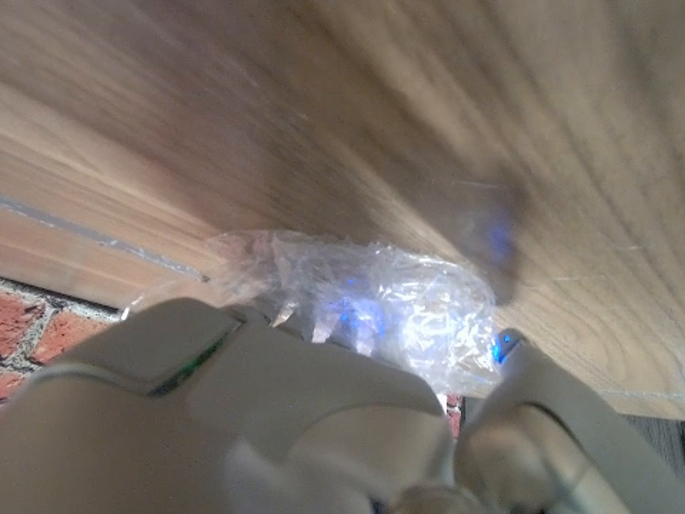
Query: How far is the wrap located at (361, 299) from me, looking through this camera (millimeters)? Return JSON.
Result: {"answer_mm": 120}
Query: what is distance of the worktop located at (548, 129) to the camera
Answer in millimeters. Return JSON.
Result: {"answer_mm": 62}
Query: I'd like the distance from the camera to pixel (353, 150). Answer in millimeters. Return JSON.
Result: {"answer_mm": 80}
